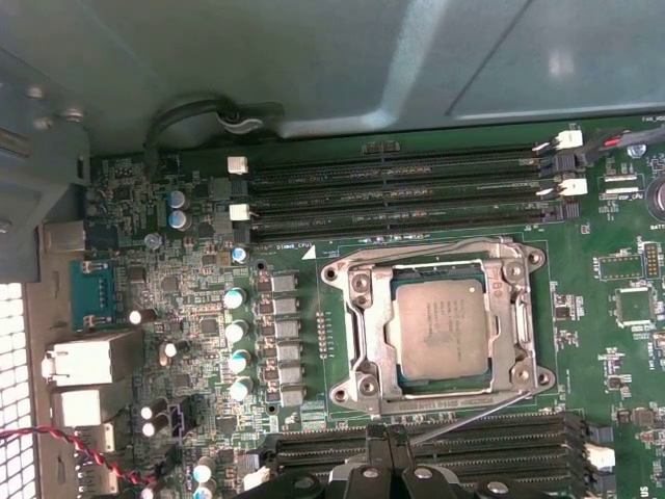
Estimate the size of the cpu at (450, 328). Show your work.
Actual span ≈ 4.3 cm
Opposite edges: (389, 335), (487, 324)
Span in the image = √((487 - 389)² + (335 - 324)²) = 99 px
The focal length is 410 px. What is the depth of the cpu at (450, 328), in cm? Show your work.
Distance from the camera = focal length × actual span / span in the image = 410 × 4.3 / 99 = 17.8 cm
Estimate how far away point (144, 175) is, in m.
0.190
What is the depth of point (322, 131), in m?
0.188
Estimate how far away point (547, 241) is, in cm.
18.6
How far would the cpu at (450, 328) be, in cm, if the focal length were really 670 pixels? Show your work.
Distance from the camera = focal length × actual span / span in the image = 670 × 4.3 / 99 = 29.1 cm
